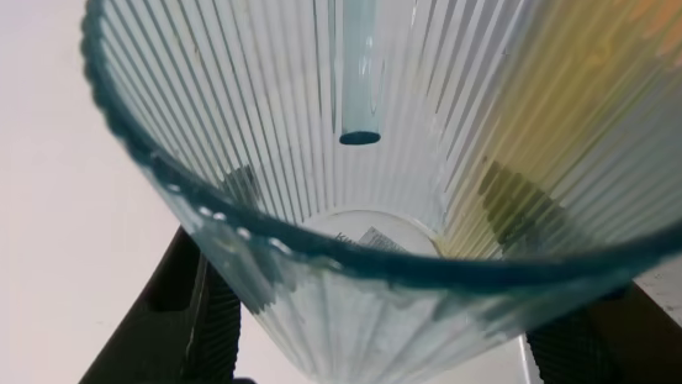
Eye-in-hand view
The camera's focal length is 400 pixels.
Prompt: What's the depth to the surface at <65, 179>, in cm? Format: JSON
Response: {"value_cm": 41.7}

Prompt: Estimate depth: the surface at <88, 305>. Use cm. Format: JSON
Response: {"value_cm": 42.8}

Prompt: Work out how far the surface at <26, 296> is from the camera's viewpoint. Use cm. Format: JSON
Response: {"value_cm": 42.3}

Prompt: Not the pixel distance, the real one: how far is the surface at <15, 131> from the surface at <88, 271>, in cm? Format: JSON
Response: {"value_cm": 16.3}

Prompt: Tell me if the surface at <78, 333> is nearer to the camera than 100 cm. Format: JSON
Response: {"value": true}

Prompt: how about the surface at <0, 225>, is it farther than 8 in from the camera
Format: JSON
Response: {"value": true}

